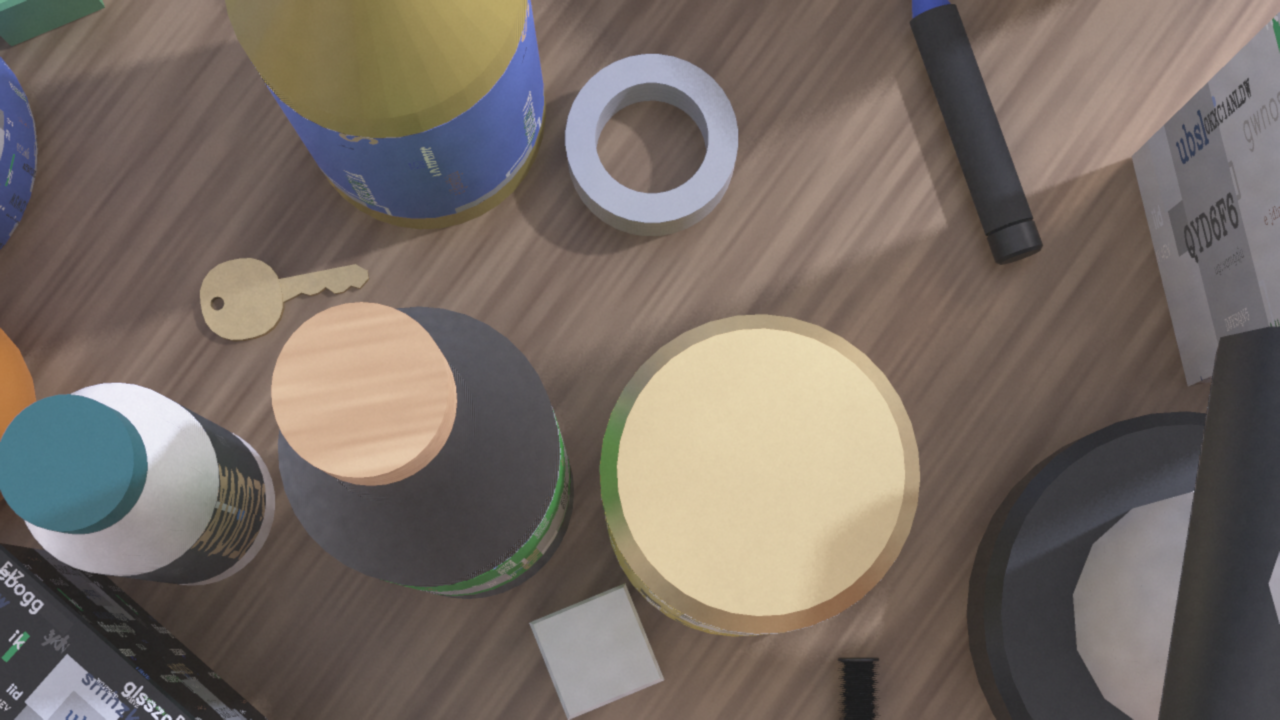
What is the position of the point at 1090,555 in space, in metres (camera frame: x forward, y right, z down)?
(0.531, 0.119, 0.052)

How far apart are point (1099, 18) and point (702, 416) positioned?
209 mm

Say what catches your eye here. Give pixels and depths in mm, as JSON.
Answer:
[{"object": "cube", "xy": [596, 651], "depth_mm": 537}]

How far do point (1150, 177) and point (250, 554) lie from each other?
0.899 ft

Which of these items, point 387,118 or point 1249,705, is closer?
point 1249,705

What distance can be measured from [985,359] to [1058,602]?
7.9cm

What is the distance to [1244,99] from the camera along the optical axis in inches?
19.04

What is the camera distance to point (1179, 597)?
39.0 cm

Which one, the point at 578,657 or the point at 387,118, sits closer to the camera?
the point at 387,118

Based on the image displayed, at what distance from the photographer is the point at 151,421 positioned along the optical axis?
1.527ft

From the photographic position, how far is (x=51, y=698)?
483 mm

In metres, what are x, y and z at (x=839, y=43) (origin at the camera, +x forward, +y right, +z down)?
(0.589, 0.058, -0.093)

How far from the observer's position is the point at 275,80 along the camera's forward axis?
45.9cm

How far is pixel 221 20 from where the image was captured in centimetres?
58.9

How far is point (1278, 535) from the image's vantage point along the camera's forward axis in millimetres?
366

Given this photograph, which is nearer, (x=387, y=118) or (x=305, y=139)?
(x=387, y=118)

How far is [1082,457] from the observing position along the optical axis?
53.7cm

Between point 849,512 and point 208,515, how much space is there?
154 mm
